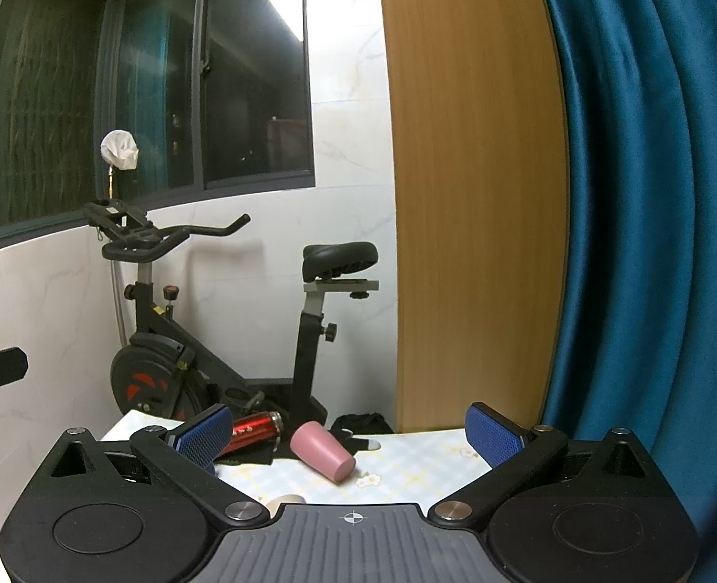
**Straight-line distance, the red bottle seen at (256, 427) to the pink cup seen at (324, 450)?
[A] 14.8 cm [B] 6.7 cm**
[A] 14.8 cm

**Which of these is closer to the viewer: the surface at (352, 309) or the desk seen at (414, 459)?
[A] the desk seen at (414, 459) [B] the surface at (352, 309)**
[A] the desk seen at (414, 459)

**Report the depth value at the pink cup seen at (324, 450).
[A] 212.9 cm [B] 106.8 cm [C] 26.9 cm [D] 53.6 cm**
[D] 53.6 cm

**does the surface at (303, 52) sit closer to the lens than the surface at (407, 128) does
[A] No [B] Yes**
[A] No

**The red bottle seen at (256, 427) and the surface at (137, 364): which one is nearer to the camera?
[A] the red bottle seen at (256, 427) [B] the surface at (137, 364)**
[A] the red bottle seen at (256, 427)

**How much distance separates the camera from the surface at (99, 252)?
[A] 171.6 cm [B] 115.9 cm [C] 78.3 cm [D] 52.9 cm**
[B] 115.9 cm

